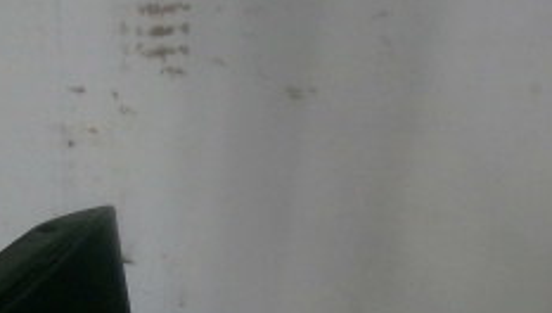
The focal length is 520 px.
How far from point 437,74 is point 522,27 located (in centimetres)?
4.7

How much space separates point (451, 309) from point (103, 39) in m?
0.25

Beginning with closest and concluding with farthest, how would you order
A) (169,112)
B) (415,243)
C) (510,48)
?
(510,48)
(415,243)
(169,112)

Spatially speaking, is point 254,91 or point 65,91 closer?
point 254,91

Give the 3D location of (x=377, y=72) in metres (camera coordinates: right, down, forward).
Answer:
(0.054, -0.044, 0.272)

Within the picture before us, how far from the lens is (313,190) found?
0.29 metres

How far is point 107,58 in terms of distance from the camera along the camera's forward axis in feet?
1.00

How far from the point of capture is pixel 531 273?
267 mm

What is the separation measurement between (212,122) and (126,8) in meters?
0.08

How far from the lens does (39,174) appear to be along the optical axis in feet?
1.07

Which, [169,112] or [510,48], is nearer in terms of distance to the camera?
[510,48]

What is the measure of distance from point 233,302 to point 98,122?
0.13 metres

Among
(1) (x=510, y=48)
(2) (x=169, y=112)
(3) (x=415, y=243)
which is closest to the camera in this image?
(1) (x=510, y=48)

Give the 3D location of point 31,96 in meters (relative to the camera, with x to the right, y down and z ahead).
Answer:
(-0.141, -0.034, 0.319)

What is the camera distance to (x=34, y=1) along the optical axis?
0.31m

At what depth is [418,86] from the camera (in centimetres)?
26.8

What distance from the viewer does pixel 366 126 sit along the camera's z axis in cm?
27.7

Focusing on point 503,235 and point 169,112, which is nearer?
point 503,235

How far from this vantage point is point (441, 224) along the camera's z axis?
27.4cm

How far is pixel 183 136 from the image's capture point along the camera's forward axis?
0.30 meters

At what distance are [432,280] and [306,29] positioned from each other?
154 millimetres

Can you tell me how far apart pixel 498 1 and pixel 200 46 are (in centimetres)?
15.7

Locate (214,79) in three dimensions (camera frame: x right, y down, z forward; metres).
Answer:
(-0.033, -0.042, 0.292)
